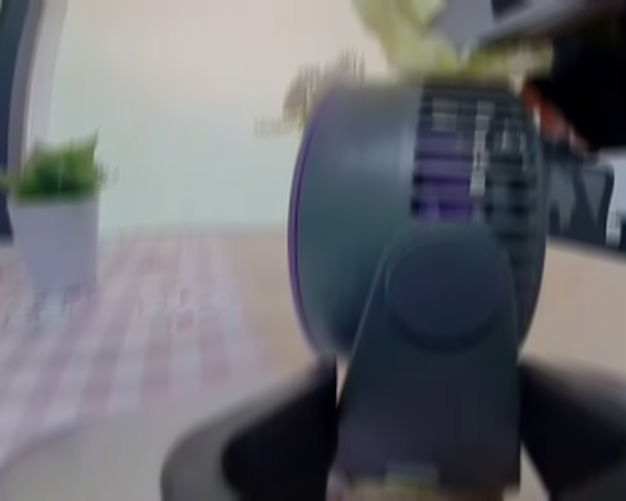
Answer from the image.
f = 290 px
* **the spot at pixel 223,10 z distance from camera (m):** 0.836
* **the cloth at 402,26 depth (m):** 0.106
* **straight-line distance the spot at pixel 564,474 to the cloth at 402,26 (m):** 0.182
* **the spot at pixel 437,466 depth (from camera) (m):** 0.087
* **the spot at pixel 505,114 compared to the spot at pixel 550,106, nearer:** spot at pixel 505,114
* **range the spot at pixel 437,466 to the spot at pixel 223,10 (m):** 1.182
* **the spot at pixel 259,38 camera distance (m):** 0.897
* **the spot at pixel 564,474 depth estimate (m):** 0.056
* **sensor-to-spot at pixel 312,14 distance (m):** 0.916
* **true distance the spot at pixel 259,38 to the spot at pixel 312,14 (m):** 0.220
